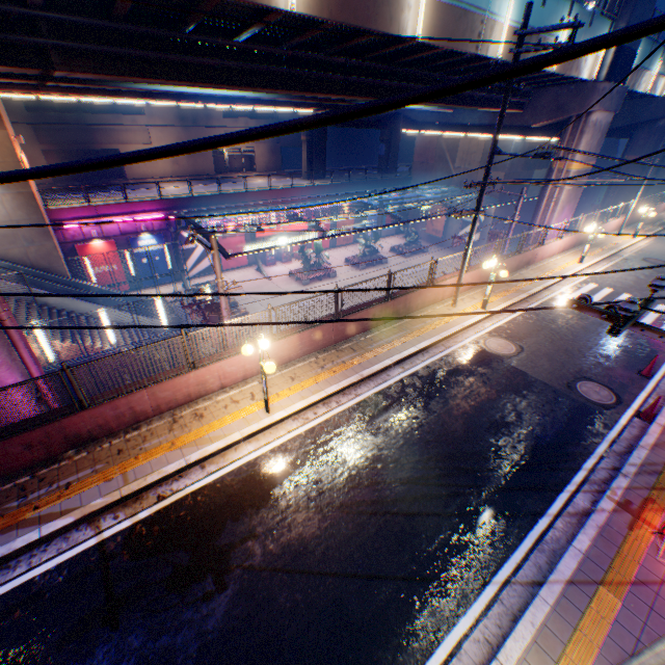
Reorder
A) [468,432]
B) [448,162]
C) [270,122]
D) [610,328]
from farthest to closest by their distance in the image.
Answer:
1. [270,122]
2. [448,162]
3. [468,432]
4. [610,328]

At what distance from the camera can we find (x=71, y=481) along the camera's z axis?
24.2ft

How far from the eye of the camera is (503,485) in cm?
784

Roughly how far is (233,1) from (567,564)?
14333mm

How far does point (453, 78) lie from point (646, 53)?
52.9 ft

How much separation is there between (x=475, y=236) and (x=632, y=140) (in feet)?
46.8

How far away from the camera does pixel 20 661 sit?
5102 millimetres

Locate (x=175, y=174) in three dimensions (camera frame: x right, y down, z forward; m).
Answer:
(-21.10, -21.24, 44.56)

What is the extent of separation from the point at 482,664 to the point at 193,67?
16374 millimetres

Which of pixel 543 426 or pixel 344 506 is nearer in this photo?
pixel 344 506

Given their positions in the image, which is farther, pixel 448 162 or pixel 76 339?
pixel 448 162

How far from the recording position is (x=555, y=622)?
18.1 feet

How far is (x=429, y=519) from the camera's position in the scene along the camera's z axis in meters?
7.13

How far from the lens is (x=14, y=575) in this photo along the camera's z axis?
604cm

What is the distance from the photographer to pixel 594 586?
5984 mm

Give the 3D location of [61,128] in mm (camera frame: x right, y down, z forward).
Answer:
(-29510, -22260, 36250)

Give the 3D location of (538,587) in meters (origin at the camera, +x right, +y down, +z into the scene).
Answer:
(3.78, 4.68, 6.10)

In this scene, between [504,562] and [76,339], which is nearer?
[504,562]

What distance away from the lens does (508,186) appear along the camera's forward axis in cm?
3525

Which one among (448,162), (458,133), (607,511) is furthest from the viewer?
(448,162)

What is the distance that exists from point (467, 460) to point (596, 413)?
486 centimetres

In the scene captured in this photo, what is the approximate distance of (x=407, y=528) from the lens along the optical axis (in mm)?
6953

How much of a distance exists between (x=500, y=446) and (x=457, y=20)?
14.6 meters
